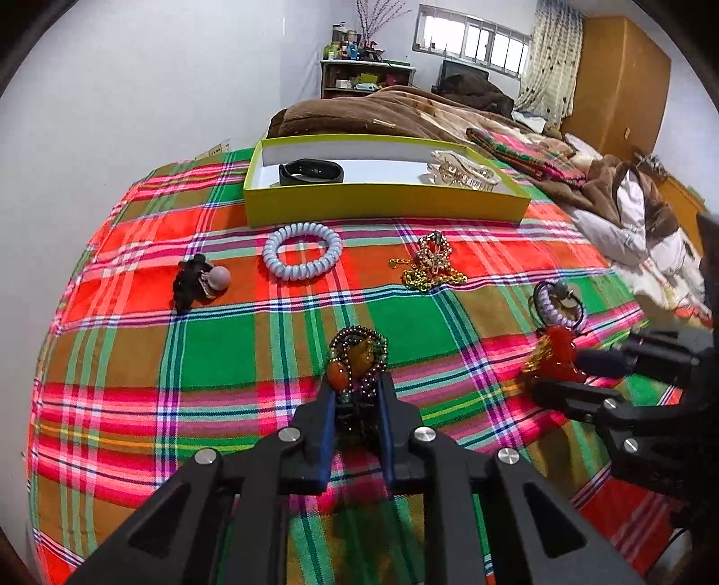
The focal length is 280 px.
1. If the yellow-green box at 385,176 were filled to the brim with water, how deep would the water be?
About 0.031 m
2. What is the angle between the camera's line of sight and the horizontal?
About 47 deg
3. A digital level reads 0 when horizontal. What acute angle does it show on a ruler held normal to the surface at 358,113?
About 79 deg
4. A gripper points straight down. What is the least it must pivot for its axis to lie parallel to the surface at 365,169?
About 90 deg
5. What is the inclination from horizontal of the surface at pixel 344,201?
About 90 deg
